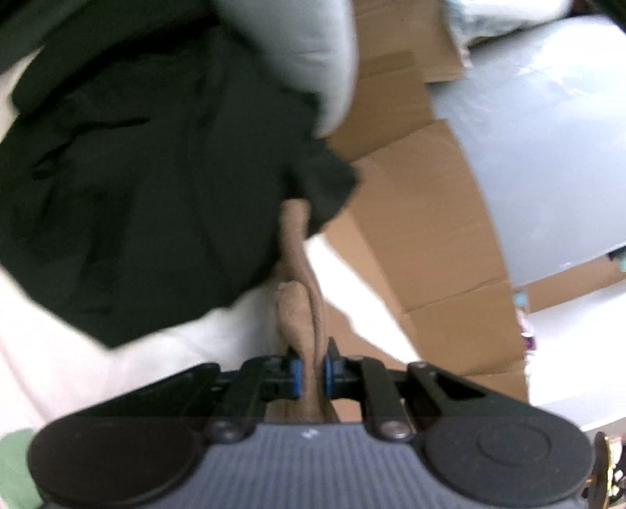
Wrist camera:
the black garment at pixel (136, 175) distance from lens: 13 centimeters.
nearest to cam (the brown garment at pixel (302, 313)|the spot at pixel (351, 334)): The brown garment at pixel (302, 313).
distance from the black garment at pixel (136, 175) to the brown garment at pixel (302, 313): 12 centimeters.
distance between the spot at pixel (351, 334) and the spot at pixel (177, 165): 24 centimeters.
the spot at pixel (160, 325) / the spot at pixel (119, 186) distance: 9 centimeters.
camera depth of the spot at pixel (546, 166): 35 centimeters.
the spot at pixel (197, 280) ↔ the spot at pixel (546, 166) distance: 54 centimeters.
